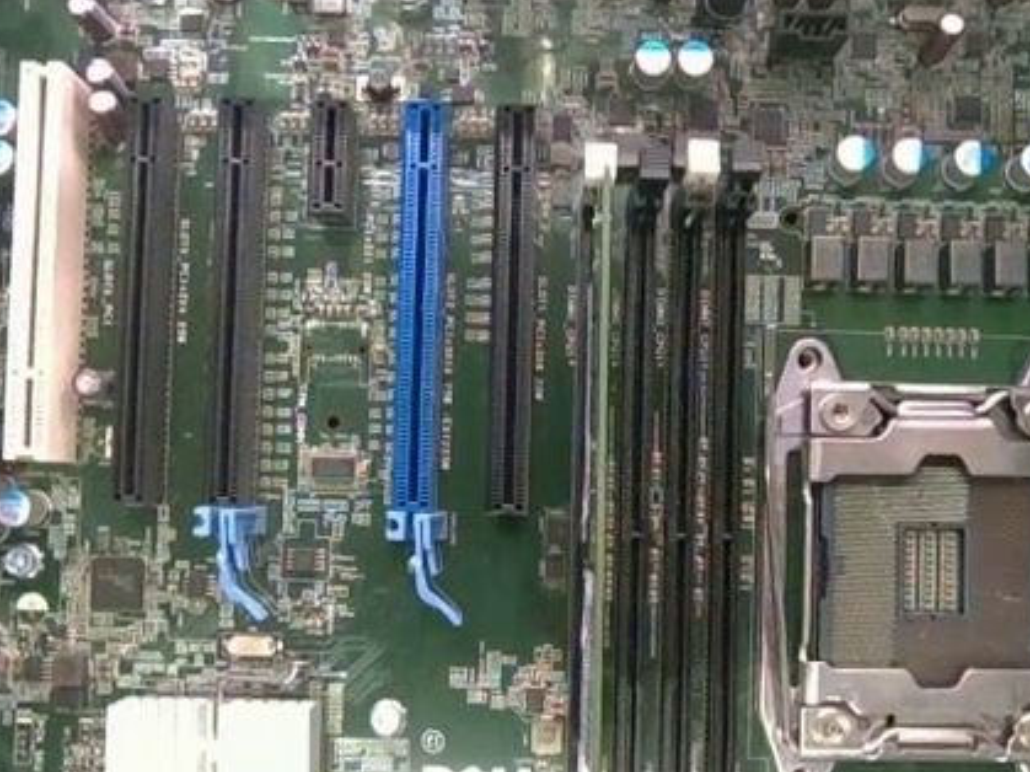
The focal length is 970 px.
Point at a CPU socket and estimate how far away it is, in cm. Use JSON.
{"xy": [935, 613], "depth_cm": 21.6}
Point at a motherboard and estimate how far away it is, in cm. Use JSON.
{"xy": [684, 360], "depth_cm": 21.8}
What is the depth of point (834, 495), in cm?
21.5
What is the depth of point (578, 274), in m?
0.22
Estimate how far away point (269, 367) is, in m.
0.22
